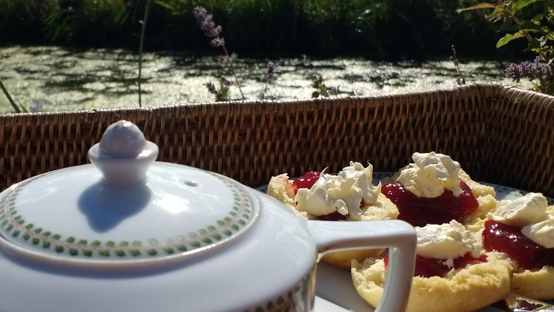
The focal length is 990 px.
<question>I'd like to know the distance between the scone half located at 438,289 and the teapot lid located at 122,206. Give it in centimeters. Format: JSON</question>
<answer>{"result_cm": 17.8}</answer>
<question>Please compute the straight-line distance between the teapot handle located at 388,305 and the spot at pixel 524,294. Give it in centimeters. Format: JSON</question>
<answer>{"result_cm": 14.8}</answer>
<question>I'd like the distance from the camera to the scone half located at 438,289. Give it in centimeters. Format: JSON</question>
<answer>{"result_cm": 44.8}</answer>
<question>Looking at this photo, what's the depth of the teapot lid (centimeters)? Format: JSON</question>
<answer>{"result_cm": 34.3}</answer>
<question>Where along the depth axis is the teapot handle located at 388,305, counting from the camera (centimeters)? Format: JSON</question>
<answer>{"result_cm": 36.5}</answer>
